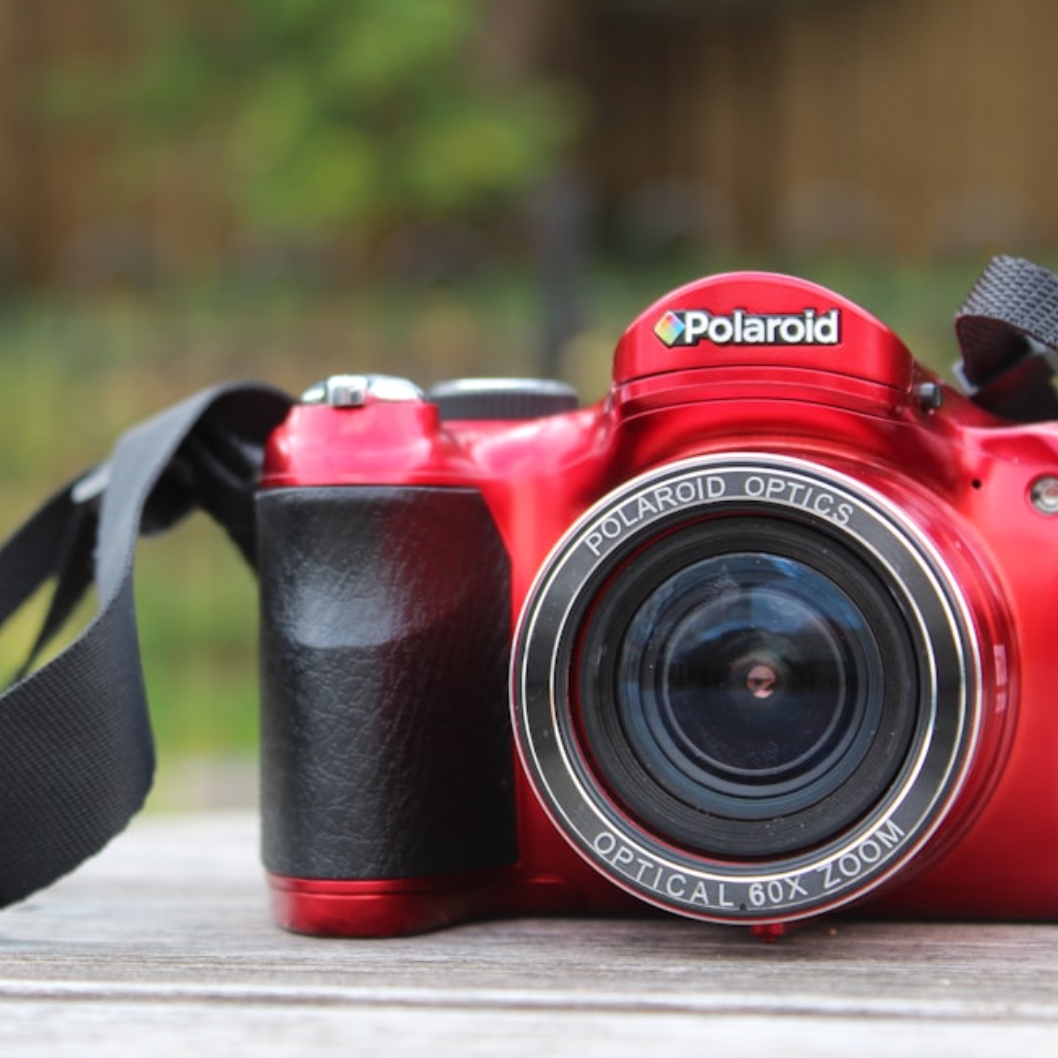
Q1. How far is the camera grip near (383, 684) located from the lens barrel near (746, 687)? [millimetres] Return JSON.
A1. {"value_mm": 50}

Q2. Which object has the greater depth, the mode dial near (503, 399) or the silver lens ring near (877, 810)? Return JSON.
A2. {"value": "mode dial"}

Q3. Determine the length of the camera grip near (383, 684). [millimetres] Return JSON.
A3. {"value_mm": 54}

Q4. Guess the length of the mode dial near (503, 399). [millimetres] Return JSON.
A4. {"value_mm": 23}

